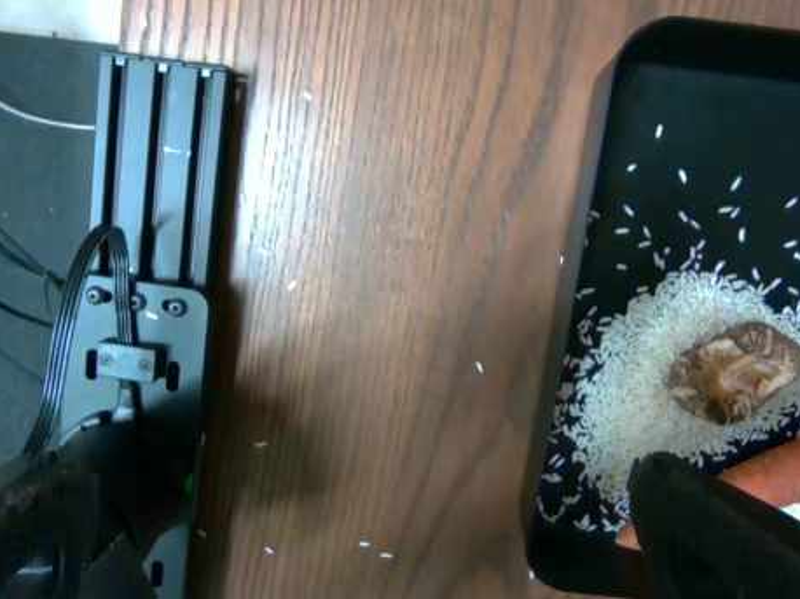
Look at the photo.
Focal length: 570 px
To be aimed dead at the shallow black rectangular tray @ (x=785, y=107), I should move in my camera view up.
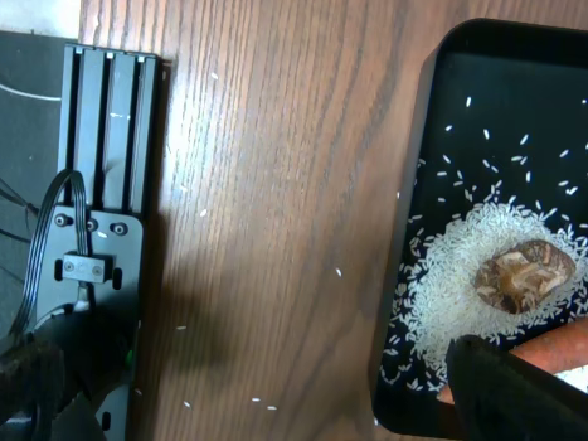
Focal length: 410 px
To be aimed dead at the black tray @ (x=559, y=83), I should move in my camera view up.
